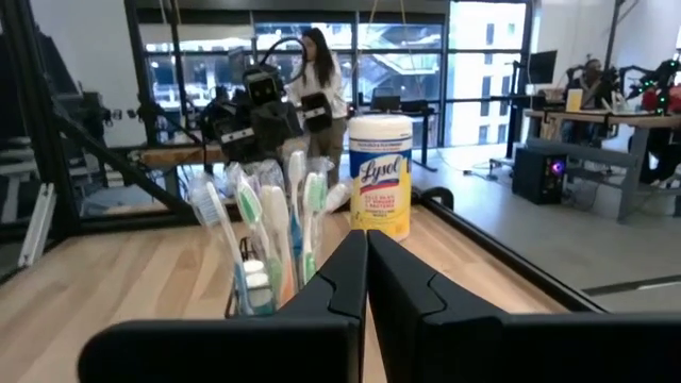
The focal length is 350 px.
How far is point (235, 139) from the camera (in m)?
0.523
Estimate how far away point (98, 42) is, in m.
3.074
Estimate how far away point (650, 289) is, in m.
1.821
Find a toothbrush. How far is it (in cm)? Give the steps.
Location: (249, 205)
Endpoints: (239, 182), (280, 279)
Span in pixels = √((280 - 239)² + (279 - 182)²) = 105 px
True span ≈ 8.2 cm
Distance = focal length · true span / span in pixels = 350 · 8.2 / 105 = 27.3 cm
